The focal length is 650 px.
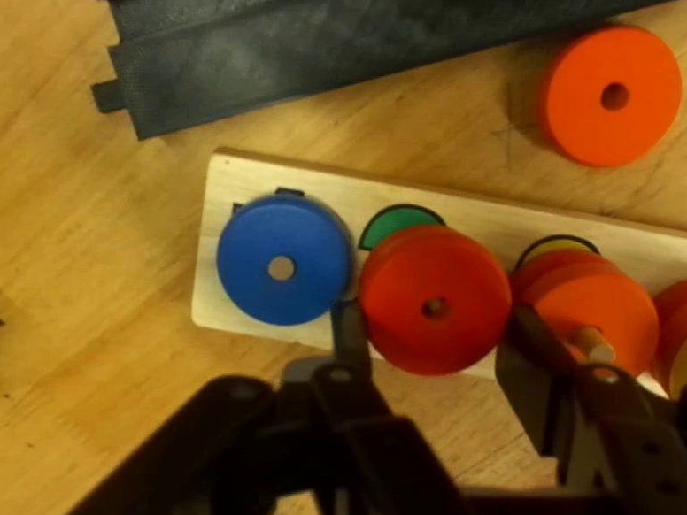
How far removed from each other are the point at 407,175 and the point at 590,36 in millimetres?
60

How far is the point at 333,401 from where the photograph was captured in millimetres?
117

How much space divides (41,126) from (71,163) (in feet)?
0.043

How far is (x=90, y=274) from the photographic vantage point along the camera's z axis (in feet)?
0.664

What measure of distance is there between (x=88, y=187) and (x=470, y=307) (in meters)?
0.118

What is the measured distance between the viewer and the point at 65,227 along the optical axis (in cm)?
19.7

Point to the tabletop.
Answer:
(57, 176)

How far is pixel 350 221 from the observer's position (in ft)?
0.620

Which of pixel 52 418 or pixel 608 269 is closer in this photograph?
pixel 608 269

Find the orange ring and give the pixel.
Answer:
[613, 128]

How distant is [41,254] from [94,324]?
0.091ft

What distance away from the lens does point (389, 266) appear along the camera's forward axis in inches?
6.09

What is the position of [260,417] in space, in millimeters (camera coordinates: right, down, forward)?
(-15, 28, 114)

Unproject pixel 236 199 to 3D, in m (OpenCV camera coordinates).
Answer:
(-0.031, -0.017, 0.188)

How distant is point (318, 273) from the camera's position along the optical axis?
187mm

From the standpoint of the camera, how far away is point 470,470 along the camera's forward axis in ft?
0.746

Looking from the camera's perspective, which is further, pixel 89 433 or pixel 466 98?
pixel 89 433

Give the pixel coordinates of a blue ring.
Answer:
(284, 229)

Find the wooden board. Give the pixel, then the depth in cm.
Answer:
(231, 171), 18.5 cm

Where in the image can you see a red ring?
(436, 270)

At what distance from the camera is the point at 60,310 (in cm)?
20.7

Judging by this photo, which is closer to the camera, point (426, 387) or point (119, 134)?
point (119, 134)
